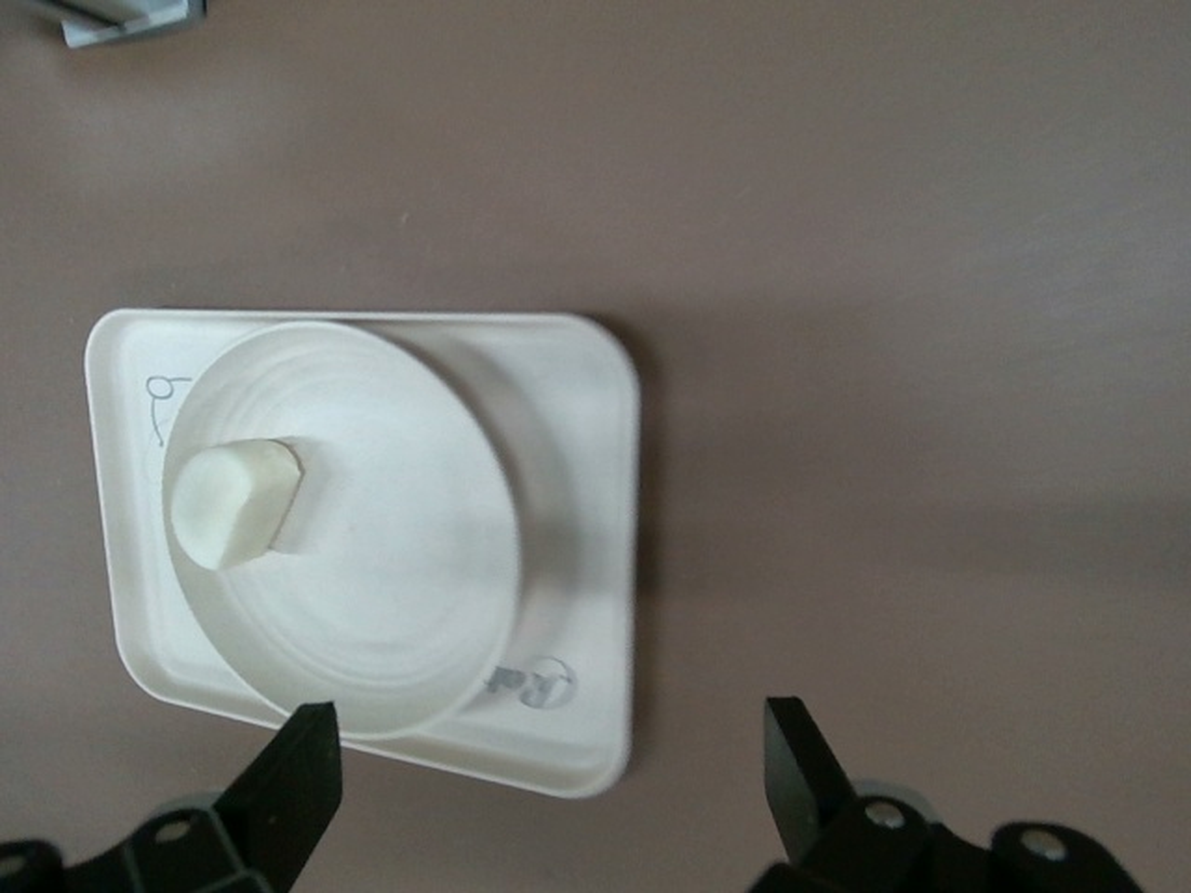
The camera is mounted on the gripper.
**Question:** Distance between the tray at [592, 467] and the plate at [401, 568] please
**Answer:** 113 mm

**Question:** To grasp the bun, what opening width is needed?
**Answer:** 52 mm

